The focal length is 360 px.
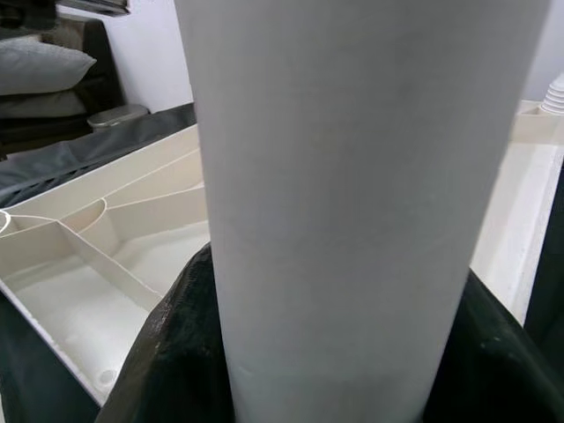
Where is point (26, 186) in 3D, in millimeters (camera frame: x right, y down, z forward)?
(-309, -25, 429)

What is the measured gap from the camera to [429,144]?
47mm

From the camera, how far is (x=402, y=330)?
0.054m

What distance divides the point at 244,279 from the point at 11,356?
0.691 ft

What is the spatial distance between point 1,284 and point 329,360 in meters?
0.251

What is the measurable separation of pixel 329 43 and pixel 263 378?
0.050 metres

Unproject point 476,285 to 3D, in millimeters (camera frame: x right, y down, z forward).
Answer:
(36, 15, 65)

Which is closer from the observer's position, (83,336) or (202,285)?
(202,285)

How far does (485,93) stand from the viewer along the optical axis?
46 mm

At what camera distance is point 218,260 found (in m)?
0.058

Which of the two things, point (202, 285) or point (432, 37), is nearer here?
point (432, 37)

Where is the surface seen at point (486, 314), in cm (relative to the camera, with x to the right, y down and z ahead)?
(3.5, 1.8, 6.0)

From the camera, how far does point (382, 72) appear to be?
4.2cm

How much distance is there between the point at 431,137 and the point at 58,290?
0.830 ft

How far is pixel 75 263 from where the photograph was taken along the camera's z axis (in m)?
0.249

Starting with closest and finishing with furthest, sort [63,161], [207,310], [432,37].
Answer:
1. [432,37]
2. [207,310]
3. [63,161]

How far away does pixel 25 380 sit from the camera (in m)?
0.183

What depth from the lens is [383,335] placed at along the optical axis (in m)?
0.053

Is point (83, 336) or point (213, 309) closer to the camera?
point (213, 309)

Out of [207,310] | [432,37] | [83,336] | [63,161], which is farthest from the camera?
[63,161]

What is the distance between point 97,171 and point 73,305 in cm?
11.3

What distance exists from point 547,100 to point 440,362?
45.5cm

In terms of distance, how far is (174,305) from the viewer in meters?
0.064
